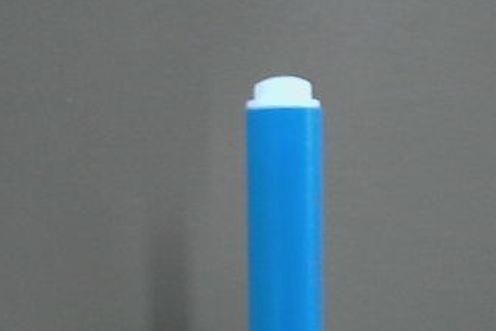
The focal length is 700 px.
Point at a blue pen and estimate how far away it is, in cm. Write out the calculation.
Position in the image: (283, 110)
Opposite edges: (249, 291), (320, 291)
Apparent size = 320 - 249 = 71 px
Actual size ≈ 1.6 cm
Distance = focal length * actual size / apparent size = 700 * 1.6 / 71 = 15.8 cm
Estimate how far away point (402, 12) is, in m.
0.276
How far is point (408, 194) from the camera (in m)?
0.275
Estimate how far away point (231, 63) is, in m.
0.274
